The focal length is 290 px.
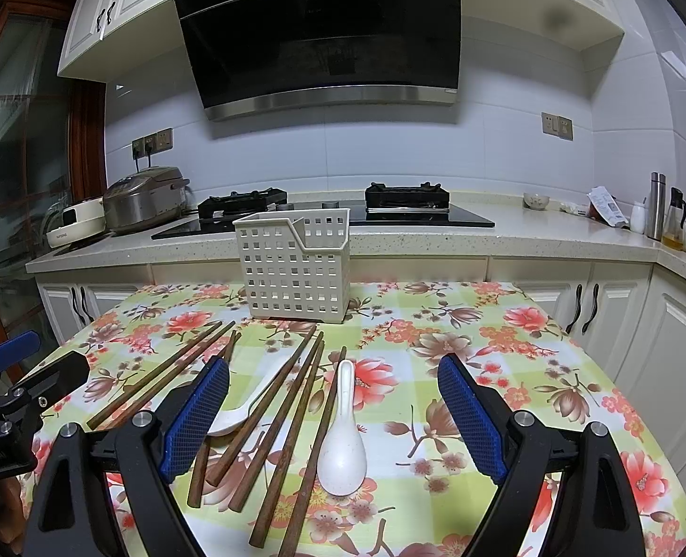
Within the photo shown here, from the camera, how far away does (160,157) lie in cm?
104.3

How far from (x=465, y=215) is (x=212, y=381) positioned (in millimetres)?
658

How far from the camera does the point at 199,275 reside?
0.566 meters

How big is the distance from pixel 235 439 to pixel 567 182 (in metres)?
1.405

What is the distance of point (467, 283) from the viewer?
52.1 centimetres

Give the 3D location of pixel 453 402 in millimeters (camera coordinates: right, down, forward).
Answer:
(41, 45, 94)

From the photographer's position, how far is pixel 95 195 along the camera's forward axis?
105.1cm

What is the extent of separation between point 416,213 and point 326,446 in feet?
1.936

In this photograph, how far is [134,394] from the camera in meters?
0.244

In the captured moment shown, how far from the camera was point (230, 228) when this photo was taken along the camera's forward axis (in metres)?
0.604

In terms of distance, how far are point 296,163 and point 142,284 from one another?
0.702 meters

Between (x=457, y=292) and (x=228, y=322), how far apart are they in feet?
1.251

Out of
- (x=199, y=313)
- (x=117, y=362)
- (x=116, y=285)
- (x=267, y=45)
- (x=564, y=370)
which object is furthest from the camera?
(x=267, y=45)

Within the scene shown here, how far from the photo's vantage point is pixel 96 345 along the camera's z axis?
330 millimetres

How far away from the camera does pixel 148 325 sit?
1.305 ft

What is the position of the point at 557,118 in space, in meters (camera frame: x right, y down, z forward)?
(0.916, -0.681, 0.840)

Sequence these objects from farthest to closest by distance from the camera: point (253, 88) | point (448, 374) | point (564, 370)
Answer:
point (253, 88), point (564, 370), point (448, 374)

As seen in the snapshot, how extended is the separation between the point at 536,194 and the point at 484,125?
14.00 inches

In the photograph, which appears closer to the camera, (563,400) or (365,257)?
(563,400)

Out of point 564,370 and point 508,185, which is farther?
point 508,185

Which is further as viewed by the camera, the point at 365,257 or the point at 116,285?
the point at 116,285

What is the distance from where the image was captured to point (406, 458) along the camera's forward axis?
0.190 m

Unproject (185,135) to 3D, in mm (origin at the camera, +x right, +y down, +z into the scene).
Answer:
(-671, -618, 1006)
